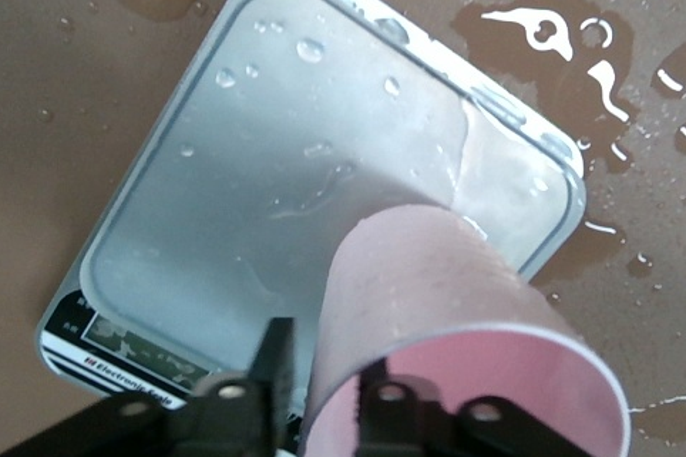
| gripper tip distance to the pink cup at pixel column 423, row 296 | 5.3 cm |
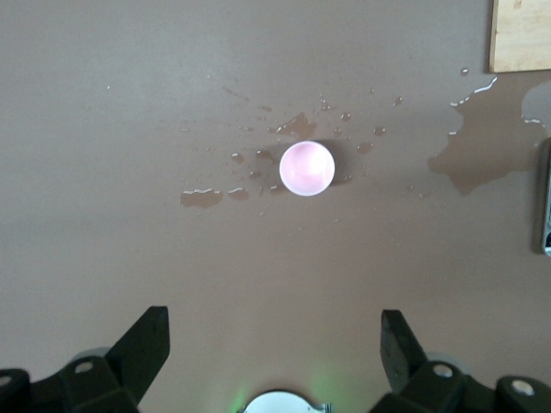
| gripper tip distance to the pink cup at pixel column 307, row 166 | 39.4 cm |
